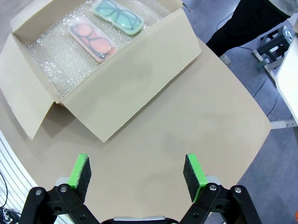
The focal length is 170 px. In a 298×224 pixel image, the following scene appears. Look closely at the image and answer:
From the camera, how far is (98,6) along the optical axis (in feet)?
1.303

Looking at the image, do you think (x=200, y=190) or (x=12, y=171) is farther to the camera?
(x=12, y=171)

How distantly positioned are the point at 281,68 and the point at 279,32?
137.3 centimetres

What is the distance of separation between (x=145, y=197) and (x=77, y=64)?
1.208ft

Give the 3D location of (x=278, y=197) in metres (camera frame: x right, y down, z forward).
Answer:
(1.512, 0.963, 1.378)

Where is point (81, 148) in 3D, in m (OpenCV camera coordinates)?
(-0.159, 0.077, 0.369)

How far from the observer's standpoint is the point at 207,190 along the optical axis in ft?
0.301

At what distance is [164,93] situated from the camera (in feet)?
1.347

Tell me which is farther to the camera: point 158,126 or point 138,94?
point 158,126

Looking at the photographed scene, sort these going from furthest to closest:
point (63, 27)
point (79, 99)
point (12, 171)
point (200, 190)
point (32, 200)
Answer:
point (63, 27) → point (12, 171) → point (79, 99) → point (200, 190) → point (32, 200)

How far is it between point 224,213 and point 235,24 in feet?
3.037

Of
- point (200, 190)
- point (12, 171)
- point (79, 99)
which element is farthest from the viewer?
point (12, 171)

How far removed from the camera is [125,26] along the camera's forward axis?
15.44 inches

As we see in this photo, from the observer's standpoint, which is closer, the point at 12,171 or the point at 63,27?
the point at 12,171

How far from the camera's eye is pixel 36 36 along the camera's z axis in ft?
1.177

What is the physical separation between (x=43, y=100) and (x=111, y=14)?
0.946 feet

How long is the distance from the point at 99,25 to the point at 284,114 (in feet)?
6.708

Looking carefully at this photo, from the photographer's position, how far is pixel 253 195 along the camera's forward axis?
1.337 metres

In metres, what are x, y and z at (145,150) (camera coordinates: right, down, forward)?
(-0.008, 0.083, 0.387)

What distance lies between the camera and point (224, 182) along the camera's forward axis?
0.402 metres

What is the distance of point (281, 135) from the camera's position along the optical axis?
4.839 feet

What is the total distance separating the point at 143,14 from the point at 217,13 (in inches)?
64.65

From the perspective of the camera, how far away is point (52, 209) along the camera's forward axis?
3.20 inches
